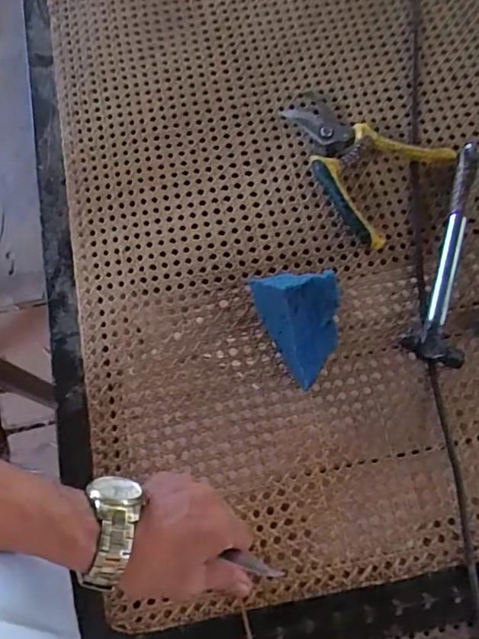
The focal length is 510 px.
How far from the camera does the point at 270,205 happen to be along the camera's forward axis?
1.787 feet

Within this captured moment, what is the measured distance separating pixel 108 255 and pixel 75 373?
0.125 meters

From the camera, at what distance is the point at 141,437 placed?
0.474m

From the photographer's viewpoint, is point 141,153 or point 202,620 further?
point 141,153

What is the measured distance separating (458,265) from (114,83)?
0.439m

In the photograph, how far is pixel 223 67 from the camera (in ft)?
2.039

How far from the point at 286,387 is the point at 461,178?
0.922 feet

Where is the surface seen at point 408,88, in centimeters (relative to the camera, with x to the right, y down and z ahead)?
(19.2, -26.3, 58.4)

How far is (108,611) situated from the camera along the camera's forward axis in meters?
0.430

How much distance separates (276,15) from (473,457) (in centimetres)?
54.7

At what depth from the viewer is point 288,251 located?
0.528 m

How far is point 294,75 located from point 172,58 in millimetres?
156

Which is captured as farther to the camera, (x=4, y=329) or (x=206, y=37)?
(x=4, y=329)

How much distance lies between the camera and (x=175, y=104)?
59.9cm

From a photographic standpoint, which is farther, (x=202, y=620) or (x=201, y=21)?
(x=201, y=21)

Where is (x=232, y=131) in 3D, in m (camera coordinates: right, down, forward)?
(-0.008, -0.212, 0.579)

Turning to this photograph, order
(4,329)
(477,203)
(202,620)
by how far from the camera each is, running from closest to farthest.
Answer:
(202,620)
(477,203)
(4,329)

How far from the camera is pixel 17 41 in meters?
0.665

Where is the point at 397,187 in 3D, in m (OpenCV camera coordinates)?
(0.169, -0.141, 0.547)

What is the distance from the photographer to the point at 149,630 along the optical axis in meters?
0.426

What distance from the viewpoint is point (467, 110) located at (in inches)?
22.68

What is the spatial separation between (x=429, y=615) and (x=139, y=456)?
0.922 feet

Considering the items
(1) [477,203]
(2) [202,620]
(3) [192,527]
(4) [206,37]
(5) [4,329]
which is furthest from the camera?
(5) [4,329]
